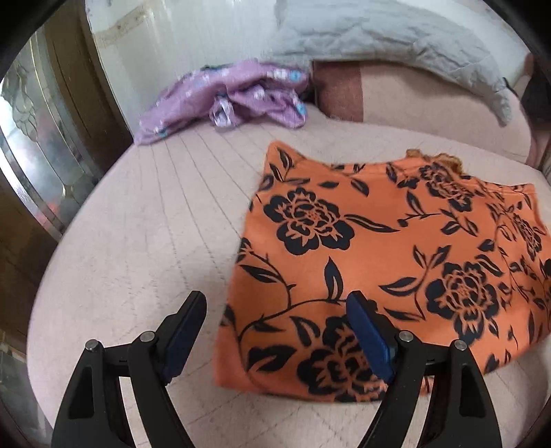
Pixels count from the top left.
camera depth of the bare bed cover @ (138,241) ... 24 centimetres
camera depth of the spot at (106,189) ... 36 centimetres
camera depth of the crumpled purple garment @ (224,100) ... 35 centimetres
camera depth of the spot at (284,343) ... 12 centimetres
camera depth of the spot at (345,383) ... 10 centimetres
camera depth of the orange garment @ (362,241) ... 17 centimetres
